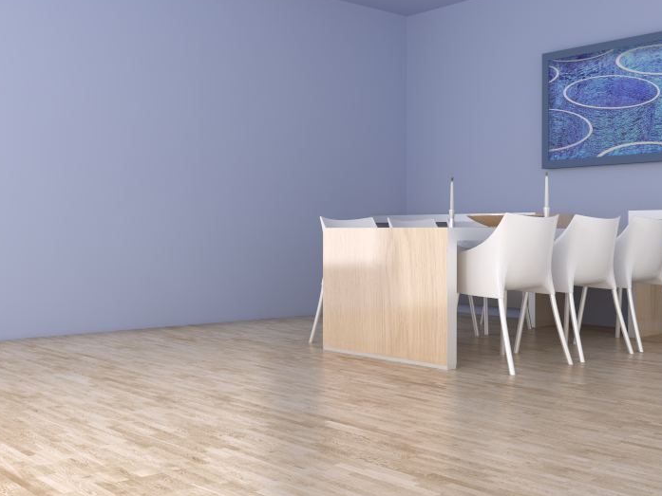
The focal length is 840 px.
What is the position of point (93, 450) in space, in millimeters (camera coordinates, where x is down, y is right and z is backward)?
(639, -748, -2732)

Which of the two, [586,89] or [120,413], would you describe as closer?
[120,413]

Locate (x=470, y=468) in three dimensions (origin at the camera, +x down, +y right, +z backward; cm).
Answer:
(65, 41, -245)

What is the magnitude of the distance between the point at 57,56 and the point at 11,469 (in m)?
3.84

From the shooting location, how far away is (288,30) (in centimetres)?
689

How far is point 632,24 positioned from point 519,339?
267 cm

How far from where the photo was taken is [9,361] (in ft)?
15.1

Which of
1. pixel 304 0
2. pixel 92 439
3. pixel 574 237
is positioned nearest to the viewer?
pixel 92 439

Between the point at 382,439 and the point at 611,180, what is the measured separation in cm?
394

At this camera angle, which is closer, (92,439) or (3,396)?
(92,439)

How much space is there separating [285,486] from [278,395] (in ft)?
4.18

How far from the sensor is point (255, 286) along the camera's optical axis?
265 inches

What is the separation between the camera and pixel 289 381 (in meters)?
3.93

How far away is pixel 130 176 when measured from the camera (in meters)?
6.06

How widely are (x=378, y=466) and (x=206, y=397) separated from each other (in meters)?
1.25

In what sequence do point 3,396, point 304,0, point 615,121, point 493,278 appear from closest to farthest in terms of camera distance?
point 3,396
point 493,278
point 615,121
point 304,0

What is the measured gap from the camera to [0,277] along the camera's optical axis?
552cm

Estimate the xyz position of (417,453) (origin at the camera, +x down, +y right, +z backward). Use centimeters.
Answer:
(64, 27, -263)

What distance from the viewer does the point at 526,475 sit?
2376mm

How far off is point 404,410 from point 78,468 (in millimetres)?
1268

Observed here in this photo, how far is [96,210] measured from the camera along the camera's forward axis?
19.4ft

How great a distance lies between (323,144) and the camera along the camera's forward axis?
7145mm

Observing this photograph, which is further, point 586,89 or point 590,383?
point 586,89
